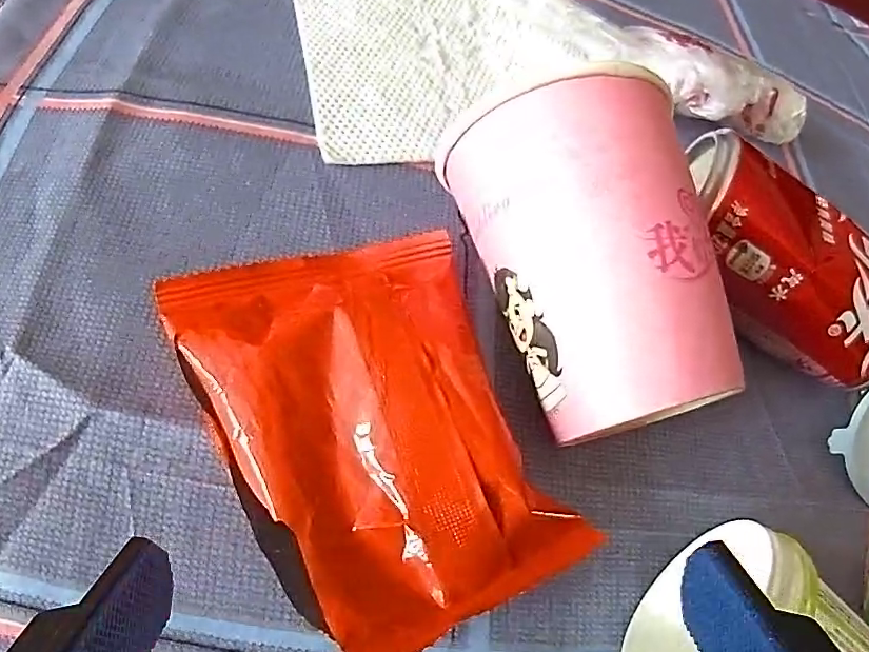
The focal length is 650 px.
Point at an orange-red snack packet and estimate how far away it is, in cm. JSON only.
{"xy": [337, 374], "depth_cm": 15.5}
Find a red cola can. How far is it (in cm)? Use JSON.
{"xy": [817, 293], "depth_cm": 17.3}
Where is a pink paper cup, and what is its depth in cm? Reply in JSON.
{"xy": [566, 179], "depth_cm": 14.5}
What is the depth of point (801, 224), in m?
0.175
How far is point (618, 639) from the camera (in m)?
0.161
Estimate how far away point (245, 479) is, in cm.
14.4
